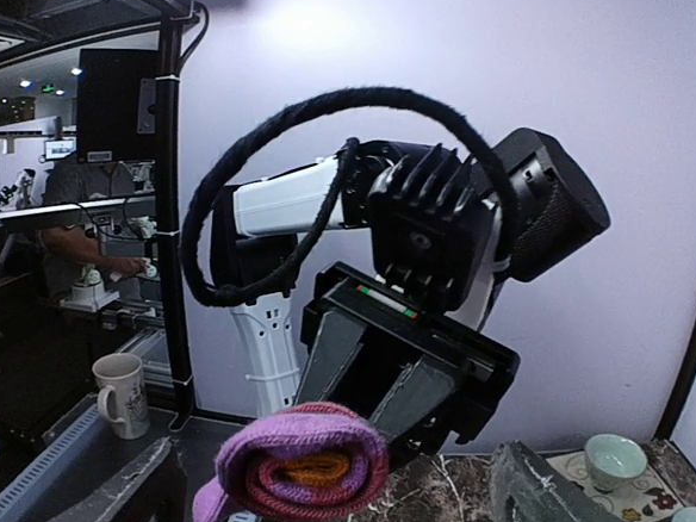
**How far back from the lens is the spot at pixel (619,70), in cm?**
52.2 cm

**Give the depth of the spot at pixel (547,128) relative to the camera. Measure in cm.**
55.9 cm

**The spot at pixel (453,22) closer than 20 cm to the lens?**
no

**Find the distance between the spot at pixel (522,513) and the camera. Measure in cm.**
7.2 cm

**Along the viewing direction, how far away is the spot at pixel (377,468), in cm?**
10.1 cm

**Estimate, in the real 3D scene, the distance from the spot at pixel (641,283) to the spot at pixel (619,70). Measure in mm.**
372 mm

